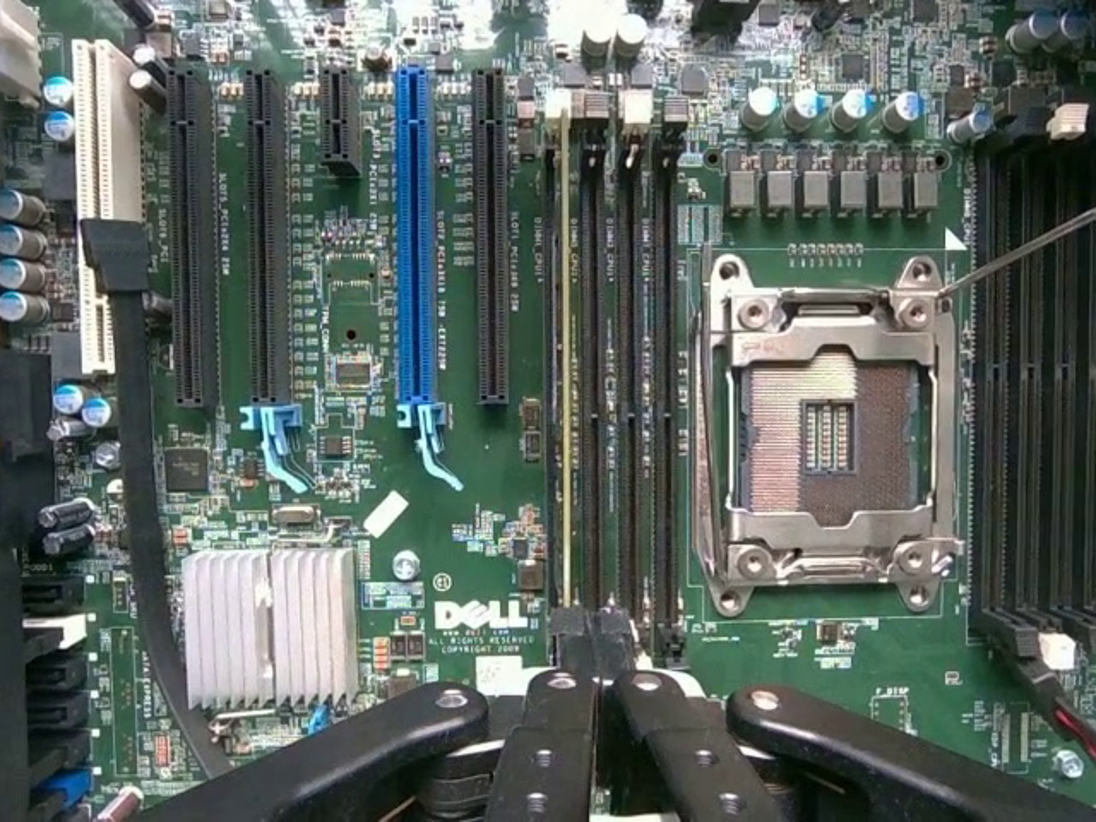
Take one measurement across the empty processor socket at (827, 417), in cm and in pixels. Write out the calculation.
True size ≈ 8.2 cm
Opposite edges: (827, 295), (827, 583)
Size in pixels = 583 - 295 = 288 px
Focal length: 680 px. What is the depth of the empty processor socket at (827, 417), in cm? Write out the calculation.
Depth = focal length · true size / size in pixels = 680 · 8.2 / 288 = 19.4 cm
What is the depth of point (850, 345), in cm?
18.8
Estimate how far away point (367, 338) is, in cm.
19.0
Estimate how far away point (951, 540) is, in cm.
19.3
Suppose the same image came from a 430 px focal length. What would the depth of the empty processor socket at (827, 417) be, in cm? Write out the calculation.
Depth = focal length · true size / size in pixels = 430 · 8.2 / 288 = 12.2 cm
